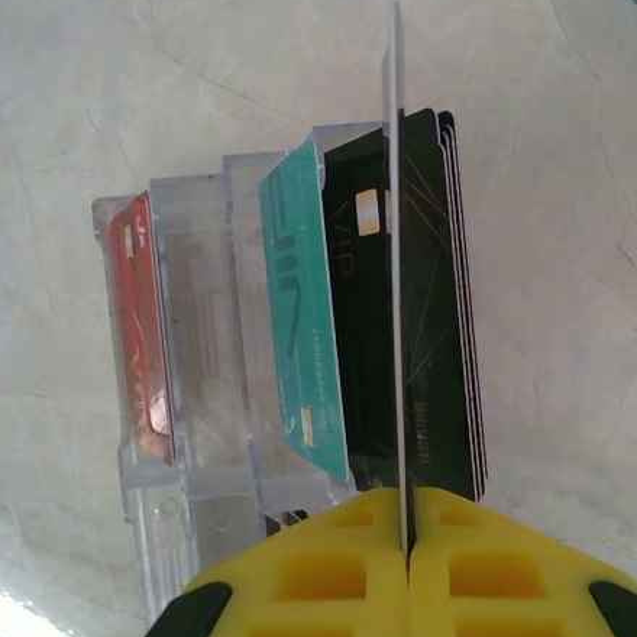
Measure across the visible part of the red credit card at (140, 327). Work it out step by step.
Real size ≈ 8.4 cm
Opposite edges: (128, 204), (153, 454)
Size in pixels = sqrt((153 - 128)^2 + (454 - 204)^2) = 251 px
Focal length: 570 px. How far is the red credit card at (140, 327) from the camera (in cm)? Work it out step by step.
Distance = focal length * real size / size in pixels = 570 * 8.4 / 251 = 19.1 cm
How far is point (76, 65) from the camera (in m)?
0.219
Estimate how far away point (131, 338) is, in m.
0.204
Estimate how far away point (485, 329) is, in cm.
24.6
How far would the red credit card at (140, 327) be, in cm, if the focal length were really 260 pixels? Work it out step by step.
Distance = focal length * real size / size in pixels = 260 * 8.4 / 251 = 8.7 cm
